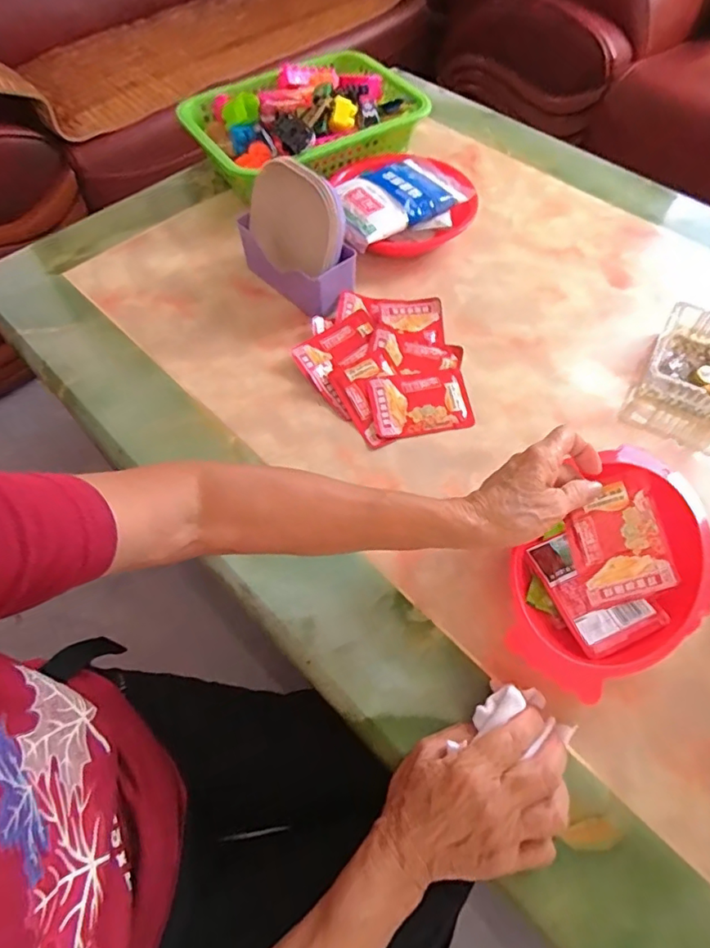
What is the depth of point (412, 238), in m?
0.647
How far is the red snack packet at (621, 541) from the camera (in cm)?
42.0
